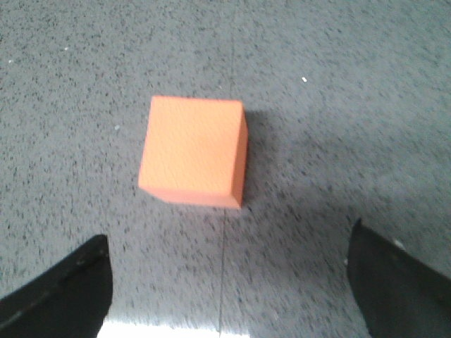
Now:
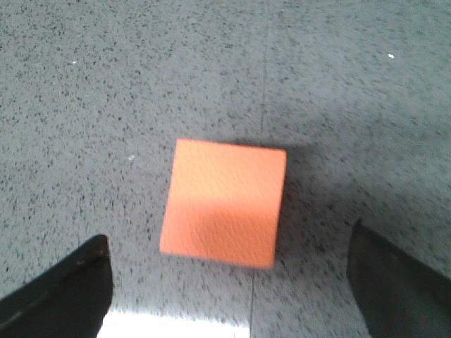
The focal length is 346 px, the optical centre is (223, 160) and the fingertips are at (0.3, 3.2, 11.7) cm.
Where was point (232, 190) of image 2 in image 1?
[197, 135]
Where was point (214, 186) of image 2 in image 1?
[183, 132]
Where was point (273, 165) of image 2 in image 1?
[232, 113]
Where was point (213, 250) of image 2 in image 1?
[182, 182]
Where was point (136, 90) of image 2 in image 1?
[121, 70]
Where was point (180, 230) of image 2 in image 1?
[155, 169]
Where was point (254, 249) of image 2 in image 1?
[216, 180]
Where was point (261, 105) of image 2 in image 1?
[230, 78]
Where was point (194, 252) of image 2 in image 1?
[167, 185]
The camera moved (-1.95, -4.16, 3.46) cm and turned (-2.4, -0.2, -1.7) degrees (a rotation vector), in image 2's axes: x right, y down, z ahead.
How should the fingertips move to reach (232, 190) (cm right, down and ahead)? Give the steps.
Same point in image 1: (197, 135)
Lens distortion: small
With the camera's turn undone = (197, 135) rotated by (2.4, 0.2, 1.7) degrees = (199, 120)
Parallax in y = 120 − 190 = -70 px
Pixels from centre = 120 − 160 = -40 px
Depth = (focal length × move down − pixels from centre × move ahead) ÷ parallax = (346 × (-4.16) − (-40) × 3.46) ÷ (-70) = (-1439.36 − (-138.4)) ÷ (-70) = -1300.96 ÷ (-70) = 18.6 cm
Right of the camera = (x − centre x) × depth ÷ focal length = (232 − 223) × 18.6 ÷ 346 = 0.5 cm
Down from the camera = (y − centre y) × depth ÷ focal length = (190 − 160) × 18.6 ÷ 346 = 1.6 cm
From the fingertips = (right, down, depth) − fingertips = (0.5, 1.6, 18.6) − (0.3, 3.2, 11.7) = (0.2, -1.6, 6.9) cm
If I closed now, would that point be between the fingertips? no
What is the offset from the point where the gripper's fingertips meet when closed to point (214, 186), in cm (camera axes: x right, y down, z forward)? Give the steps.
Same point in image 1: (183, 132)
Lens distortion: small
With the camera's turn undone = (183, 132) rotated by (2.4, 0.2, 1.7) degrees = (185, 116)
Parallax in y = 116 − 186 = -70 px
Pixels from centre = 116 − 160 = -44 px
Depth = (focal length × move down − pixels from centre × move ahead) ÷ parallax = (346 × (-4.16) − (-44) × 3.46) ÷ (-70) = (-1439.36 − (-152.24)) ÷ (-70) = -1287.12 ÷ (-70) = 18.4 cm
Right of the camera = (x − centre x) × depth ÷ focal length = (214 − 223) × 18.4 ÷ 346 = -0.5 cm
Down from the camera = (y − centre y) × depth ÷ focal length = (186 − 160) × 18.4 ÷ 346 = 1.4 cm
From the fingertips = (right, down, depth) − fingertips = (-0.5, 1.4, 18.4) − (0.3, 3.2, 11.7) = (-0.8, -1.8, 6.7) cm
If I closed now, would that point be between the fingertips? no
